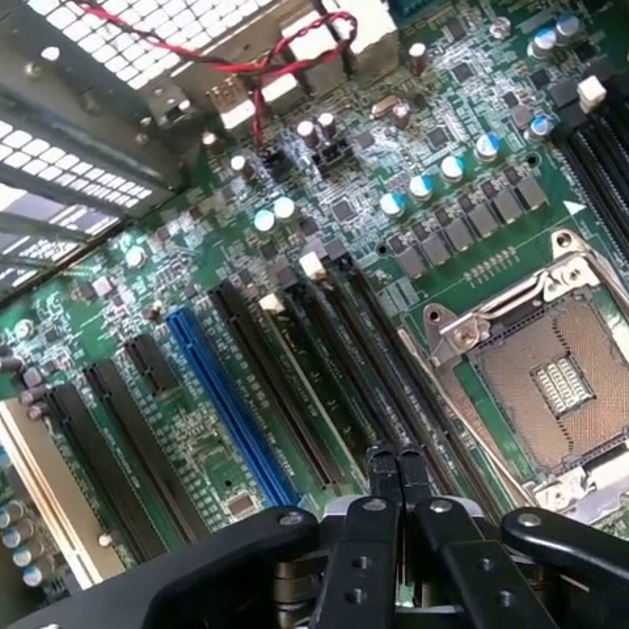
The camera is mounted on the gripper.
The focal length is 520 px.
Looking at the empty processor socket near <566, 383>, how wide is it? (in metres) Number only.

0.048

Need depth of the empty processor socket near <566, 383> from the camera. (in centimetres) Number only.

19.6

